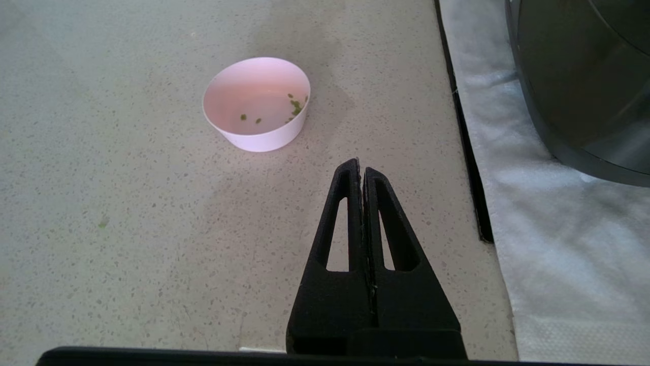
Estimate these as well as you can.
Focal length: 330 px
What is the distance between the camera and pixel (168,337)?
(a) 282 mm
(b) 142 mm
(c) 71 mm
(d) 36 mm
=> (a) 282 mm
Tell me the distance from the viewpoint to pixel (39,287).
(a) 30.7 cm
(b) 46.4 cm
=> (a) 30.7 cm
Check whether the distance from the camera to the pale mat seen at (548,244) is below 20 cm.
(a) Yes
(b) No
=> (b) No
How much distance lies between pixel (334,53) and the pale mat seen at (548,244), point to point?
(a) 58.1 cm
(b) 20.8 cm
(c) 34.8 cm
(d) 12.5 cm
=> (c) 34.8 cm
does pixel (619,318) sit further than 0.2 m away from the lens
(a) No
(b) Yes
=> (b) Yes
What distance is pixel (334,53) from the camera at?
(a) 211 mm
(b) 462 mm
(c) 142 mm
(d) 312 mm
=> (b) 462 mm
